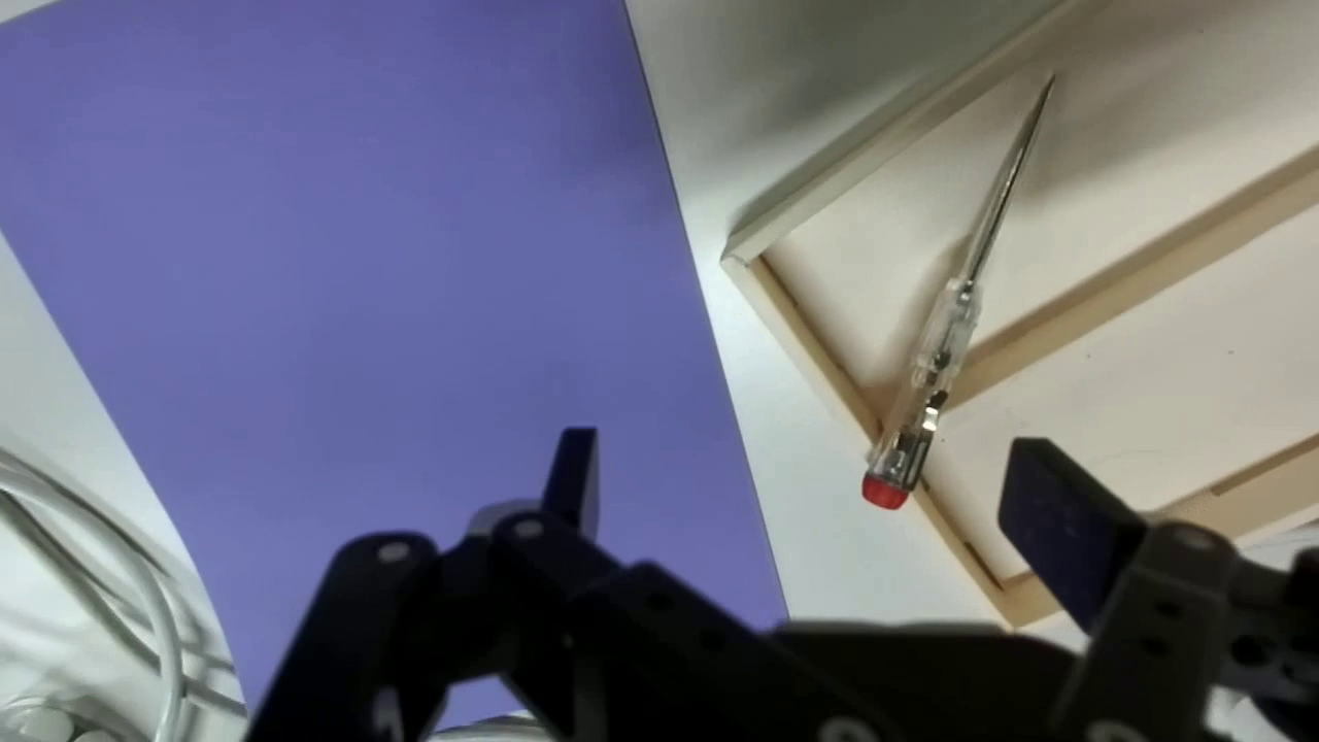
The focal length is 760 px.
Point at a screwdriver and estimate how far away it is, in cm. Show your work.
Pixel: (900, 451)
Edges: (879, 505), (1025, 120)
Size in the image = sqrt((1025 - 879)**2 + (505 - 120)**2) = 412 px
Real size ~ 12.9 cm
Depth = focal length * real size / size in the image = 760 * 12.9 / 412 = 23.8 cm
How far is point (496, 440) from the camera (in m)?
0.30
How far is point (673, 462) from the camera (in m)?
0.30
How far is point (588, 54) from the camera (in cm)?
24.4
